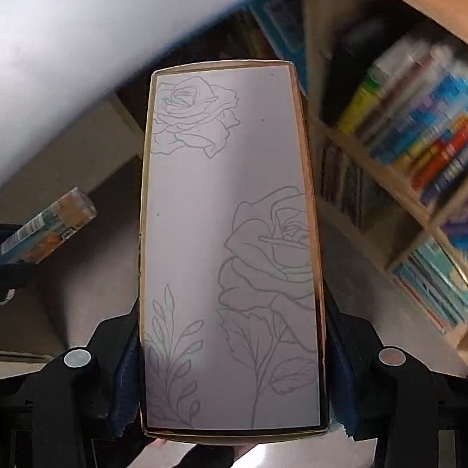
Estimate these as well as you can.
### Which half of the photo could you skip when looking for the books, right or left?
Left.

### To keep a napkin apart from the books, which side of the photo, left or right, should it be placed on?
Left.

